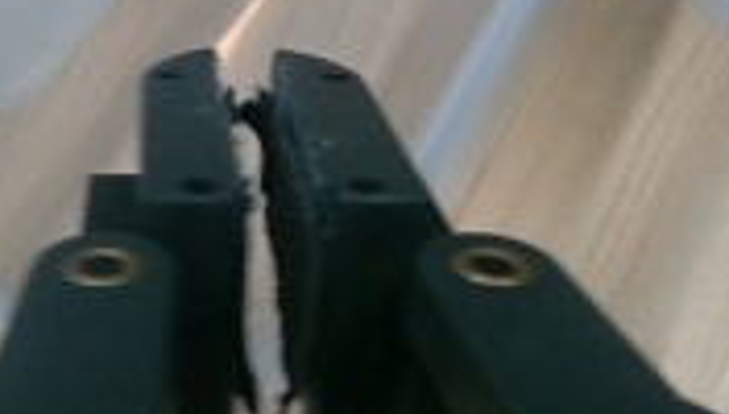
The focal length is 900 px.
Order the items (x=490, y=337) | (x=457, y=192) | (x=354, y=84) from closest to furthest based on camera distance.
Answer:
(x=490, y=337), (x=354, y=84), (x=457, y=192)

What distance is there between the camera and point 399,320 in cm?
8.9

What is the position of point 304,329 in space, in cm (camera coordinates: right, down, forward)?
(-0.6, 1.2, 9.1)

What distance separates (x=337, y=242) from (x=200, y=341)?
0.054 feet

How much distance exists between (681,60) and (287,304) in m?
0.18

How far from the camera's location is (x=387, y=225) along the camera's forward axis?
8.6 cm

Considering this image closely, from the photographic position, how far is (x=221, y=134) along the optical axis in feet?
0.32

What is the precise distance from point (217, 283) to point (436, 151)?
0.16 metres

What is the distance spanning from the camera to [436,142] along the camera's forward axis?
244mm

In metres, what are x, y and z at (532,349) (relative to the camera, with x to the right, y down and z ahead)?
(0.012, 0.010, 0.070)

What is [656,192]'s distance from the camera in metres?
0.24

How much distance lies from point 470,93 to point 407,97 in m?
0.02

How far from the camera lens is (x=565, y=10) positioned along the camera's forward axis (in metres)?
0.26

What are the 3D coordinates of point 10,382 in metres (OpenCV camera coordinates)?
(-0.025, 0.013, 0.061)

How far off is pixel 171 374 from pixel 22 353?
0.037 ft

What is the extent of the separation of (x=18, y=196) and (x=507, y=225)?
130 mm

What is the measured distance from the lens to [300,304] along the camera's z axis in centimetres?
9.1

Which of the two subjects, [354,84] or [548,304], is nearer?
[548,304]

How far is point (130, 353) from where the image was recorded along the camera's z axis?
0.07 m

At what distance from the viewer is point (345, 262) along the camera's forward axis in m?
0.09

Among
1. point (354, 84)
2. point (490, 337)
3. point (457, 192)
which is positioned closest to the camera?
point (490, 337)

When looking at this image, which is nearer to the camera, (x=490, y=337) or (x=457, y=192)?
(x=490, y=337)
